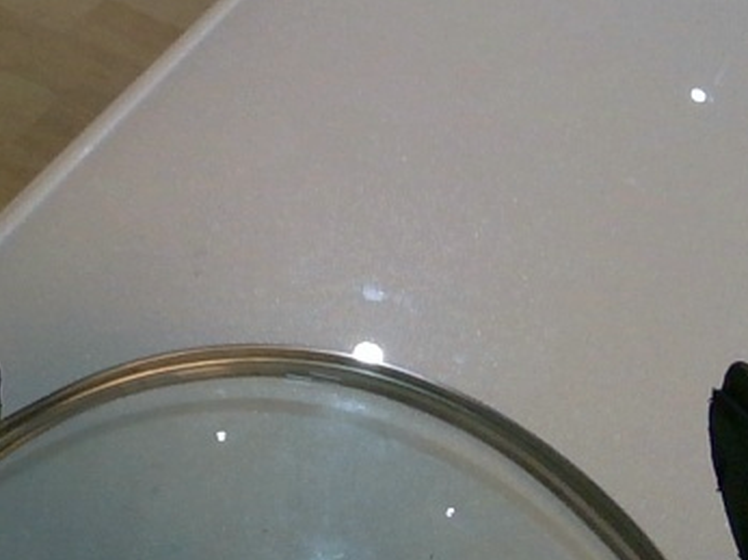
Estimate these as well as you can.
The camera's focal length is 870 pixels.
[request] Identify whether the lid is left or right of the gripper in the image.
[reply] Left
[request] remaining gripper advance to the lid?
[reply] Approx. 8.2 centimeters
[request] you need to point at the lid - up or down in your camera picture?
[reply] Down
